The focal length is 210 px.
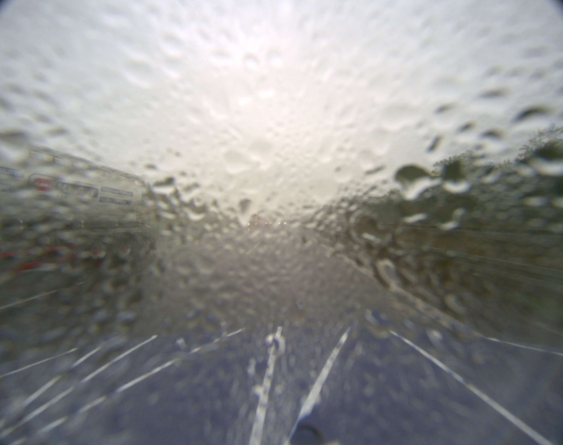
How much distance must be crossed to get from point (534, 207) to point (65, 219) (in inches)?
1571

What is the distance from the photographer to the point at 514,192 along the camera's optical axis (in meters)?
26.2

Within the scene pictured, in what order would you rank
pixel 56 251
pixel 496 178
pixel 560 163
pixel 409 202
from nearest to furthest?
pixel 56 251, pixel 560 163, pixel 496 178, pixel 409 202

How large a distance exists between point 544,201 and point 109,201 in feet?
132

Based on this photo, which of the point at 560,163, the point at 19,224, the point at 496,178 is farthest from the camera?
the point at 496,178

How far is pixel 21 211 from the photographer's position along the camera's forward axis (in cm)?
525

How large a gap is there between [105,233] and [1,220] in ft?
11.0

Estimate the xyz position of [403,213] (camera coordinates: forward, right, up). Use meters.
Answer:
(48.56, 28.16, 1.97)

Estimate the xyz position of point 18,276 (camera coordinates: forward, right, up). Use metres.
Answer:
(5.59, -7.10, -1.46)

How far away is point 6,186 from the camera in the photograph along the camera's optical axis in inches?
192

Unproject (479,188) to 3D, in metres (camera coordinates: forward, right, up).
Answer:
(31.32, 29.46, 5.02)

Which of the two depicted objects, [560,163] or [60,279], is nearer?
[60,279]

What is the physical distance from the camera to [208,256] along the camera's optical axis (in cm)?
1014

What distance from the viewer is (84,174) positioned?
273 inches

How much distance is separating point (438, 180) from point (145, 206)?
164 ft

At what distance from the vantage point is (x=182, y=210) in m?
41.4

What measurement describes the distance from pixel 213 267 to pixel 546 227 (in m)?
33.9

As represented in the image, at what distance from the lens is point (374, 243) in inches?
345

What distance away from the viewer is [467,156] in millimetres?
34257

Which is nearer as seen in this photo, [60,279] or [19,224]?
[19,224]

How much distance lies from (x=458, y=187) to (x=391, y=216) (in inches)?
838

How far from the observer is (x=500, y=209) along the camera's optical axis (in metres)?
27.4

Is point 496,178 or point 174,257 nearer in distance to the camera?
point 174,257
